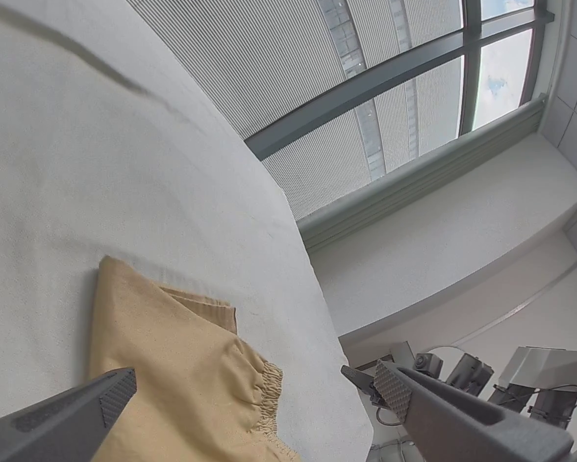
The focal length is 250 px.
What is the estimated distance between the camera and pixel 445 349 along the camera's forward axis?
212.7 cm

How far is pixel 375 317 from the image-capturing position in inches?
75.34

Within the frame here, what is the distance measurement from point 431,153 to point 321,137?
0.965m

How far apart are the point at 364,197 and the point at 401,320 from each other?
1.193 m

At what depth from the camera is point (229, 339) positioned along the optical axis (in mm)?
274

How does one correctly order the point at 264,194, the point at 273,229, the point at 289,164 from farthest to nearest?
the point at 289,164 > the point at 264,194 > the point at 273,229

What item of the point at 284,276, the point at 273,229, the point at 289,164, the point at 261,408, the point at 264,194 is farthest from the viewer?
the point at 289,164

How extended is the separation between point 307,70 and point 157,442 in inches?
58.39

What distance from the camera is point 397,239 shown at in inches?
81.97

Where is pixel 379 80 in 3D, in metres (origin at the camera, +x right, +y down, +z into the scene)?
(0.519, -0.828, 1.275)

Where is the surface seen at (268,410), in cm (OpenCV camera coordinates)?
(-1.9, 22.0, 26.8)

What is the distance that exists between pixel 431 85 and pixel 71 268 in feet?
6.276

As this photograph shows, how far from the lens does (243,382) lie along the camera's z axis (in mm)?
258

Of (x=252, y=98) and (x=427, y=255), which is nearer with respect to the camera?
(x=252, y=98)

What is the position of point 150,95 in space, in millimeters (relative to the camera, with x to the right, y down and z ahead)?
(-274, -286, 440)

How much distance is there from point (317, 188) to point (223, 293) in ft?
5.034

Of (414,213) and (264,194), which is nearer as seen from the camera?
(264,194)

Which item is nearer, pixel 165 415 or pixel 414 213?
pixel 165 415

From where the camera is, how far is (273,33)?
1.003 meters

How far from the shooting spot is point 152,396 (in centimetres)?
14.4

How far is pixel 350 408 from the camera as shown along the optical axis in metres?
0.729

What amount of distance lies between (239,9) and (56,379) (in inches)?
50.81

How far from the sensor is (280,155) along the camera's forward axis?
59.05 inches
